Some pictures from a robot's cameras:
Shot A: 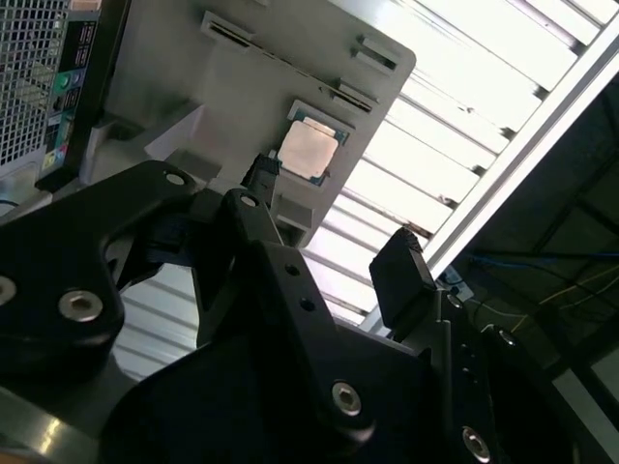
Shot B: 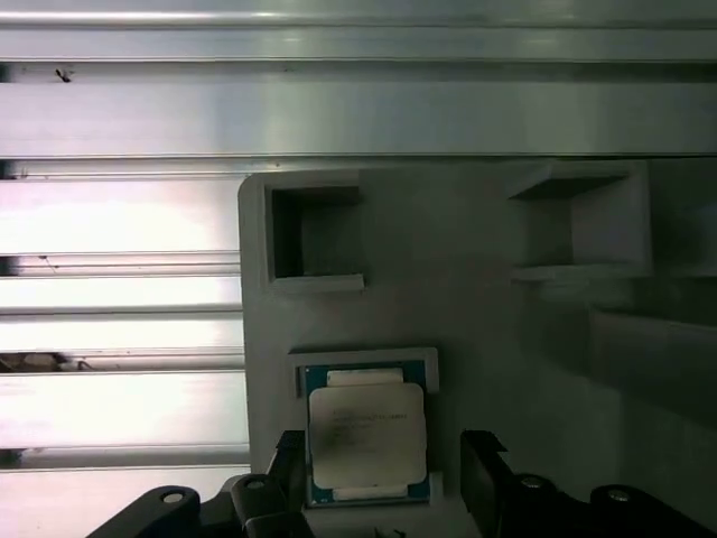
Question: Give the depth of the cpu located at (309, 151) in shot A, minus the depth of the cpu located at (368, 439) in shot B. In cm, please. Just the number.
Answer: 16.4

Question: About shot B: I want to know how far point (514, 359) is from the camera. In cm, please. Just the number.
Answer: 18.1

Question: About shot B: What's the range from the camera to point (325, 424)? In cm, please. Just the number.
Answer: 16.4

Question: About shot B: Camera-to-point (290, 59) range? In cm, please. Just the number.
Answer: 18.3

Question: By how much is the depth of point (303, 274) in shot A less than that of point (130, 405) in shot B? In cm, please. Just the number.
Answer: 9.6

